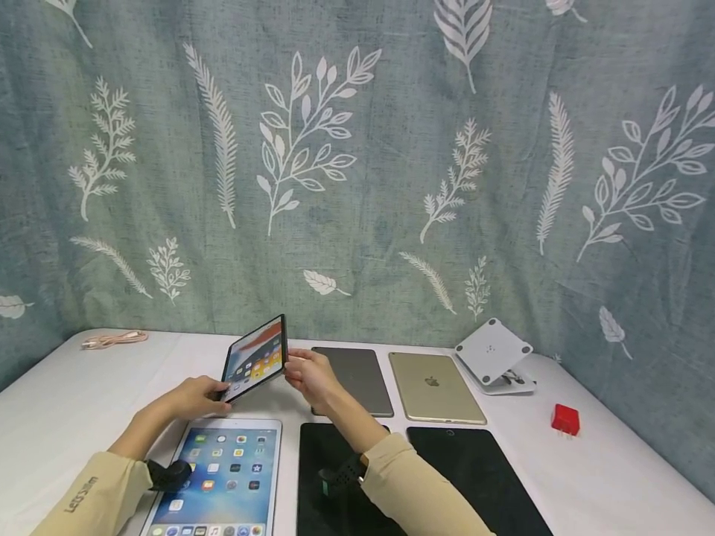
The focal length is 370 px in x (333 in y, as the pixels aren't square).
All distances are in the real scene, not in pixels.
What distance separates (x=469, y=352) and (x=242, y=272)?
19.26 inches

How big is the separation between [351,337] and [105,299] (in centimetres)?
50.1

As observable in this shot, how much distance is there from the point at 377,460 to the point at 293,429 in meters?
0.186

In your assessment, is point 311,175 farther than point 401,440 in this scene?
Yes

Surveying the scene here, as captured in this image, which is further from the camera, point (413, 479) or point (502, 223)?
point (502, 223)

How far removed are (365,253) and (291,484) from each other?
439mm

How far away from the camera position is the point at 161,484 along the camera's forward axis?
1.280 feet

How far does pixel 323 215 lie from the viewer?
68.3cm

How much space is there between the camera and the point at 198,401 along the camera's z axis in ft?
1.537

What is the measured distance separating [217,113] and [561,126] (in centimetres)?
58.5

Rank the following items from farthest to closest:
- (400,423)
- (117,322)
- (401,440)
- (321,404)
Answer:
(117,322) > (400,423) > (321,404) > (401,440)

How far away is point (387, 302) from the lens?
77.2 cm

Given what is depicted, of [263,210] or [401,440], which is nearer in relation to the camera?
[401,440]

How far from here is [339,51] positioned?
23.01 inches

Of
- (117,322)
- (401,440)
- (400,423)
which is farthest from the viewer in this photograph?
(117,322)

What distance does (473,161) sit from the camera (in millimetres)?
693

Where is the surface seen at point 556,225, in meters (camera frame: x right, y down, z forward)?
(0.381, -0.090, 0.727)

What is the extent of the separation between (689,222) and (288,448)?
0.679m

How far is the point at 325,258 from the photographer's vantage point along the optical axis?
28.38 inches

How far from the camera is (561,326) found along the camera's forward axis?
800 millimetres

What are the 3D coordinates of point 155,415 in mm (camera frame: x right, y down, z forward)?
(-236, 191, 418)

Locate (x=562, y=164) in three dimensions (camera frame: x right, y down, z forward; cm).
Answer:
(36.9, -20.8, 68.6)

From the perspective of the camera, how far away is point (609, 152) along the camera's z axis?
65.8 centimetres
